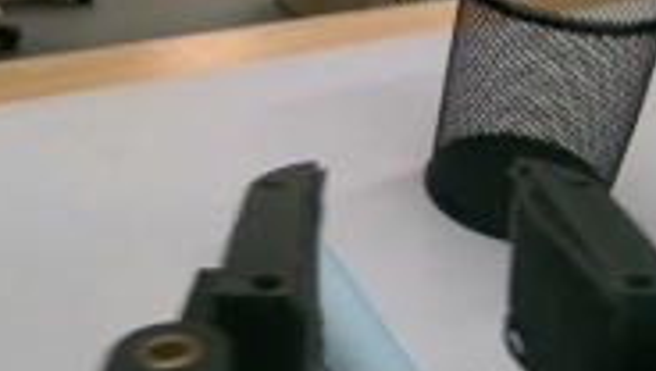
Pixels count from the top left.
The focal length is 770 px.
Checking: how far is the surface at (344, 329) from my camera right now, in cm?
Around 23.8 centimetres

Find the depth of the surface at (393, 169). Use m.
Around 0.354 metres

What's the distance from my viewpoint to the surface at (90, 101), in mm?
Around 388 millimetres

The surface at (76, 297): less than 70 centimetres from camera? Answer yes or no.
Yes

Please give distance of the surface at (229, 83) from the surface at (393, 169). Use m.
Around 0.115 metres

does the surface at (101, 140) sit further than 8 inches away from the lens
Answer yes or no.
Yes

